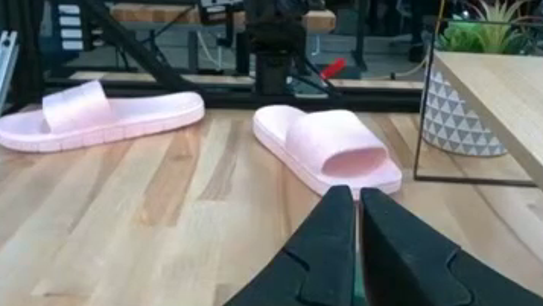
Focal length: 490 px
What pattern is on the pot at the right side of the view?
Grey and white triangles

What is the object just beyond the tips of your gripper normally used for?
Wearing on a foot

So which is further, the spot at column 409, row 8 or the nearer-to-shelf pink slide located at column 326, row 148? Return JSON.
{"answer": "spot at column 409, row 8"}

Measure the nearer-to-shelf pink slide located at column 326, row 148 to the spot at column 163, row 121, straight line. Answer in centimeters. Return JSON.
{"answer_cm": 25.2}

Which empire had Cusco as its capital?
Cusco was the capital of the Inca Empire.

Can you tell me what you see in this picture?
Two pale pink slides lie on a wooden surface in front of my dark gripper, with a potted plant on the right and dark equipment in the background.

